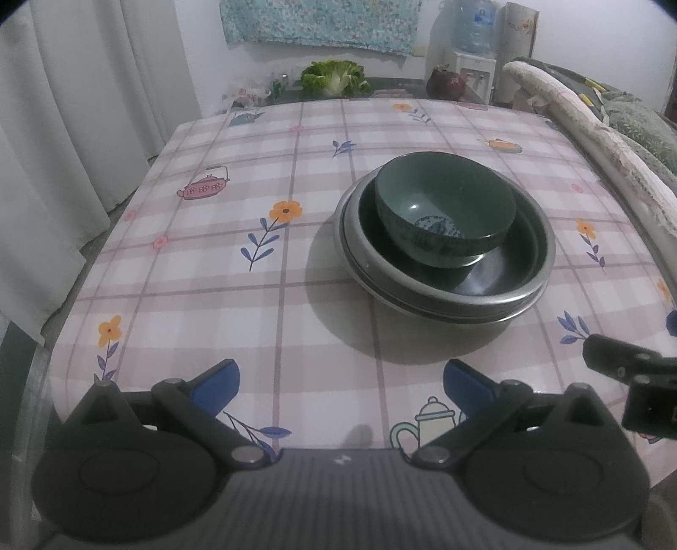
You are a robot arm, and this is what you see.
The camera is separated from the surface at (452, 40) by 1425 mm.
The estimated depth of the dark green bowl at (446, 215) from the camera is 283 mm.
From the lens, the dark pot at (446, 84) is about 599 mm away.
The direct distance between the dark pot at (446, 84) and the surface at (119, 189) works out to 1429 mm.
